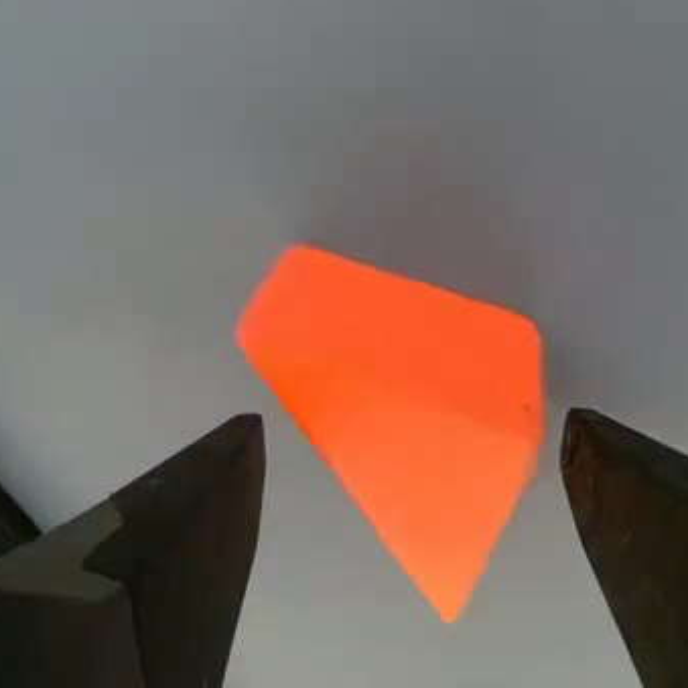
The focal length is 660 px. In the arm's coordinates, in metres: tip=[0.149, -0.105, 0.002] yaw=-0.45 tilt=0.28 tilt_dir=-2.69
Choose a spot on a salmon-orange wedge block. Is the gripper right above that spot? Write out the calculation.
Salmon-orange wedge block: at (404, 415)
Going straight down, the gripper lands at: (408, 443)
Gap right in the picture ≈ -0.001 m
Gap up in the picture ≈ 0.017 m
Picture right, in the arm's axes = (cos(yaw), sin(yaw)) = (cos(-0.45), sin(-0.45)) = (0.900, -0.435)
Picture up, in the arm's axes = (-sin(yaw), cos(yaw)) = (0.435, 0.900)
Move = gap right · picture right + gap up · picture up = -0.001 · (0.900, -0.435) + 0.017 · (0.435, 0.900) = (0.006, 0.016) m
New position = tip + move = (0.149, -0.105) + (0.006, 0.016) = (0.155, -0.089) m
Distance to move = √(0.006² + 0.016²) = 0.017 m
Lined up (within 0.02 m)? 0.017 < 0.02, so yes
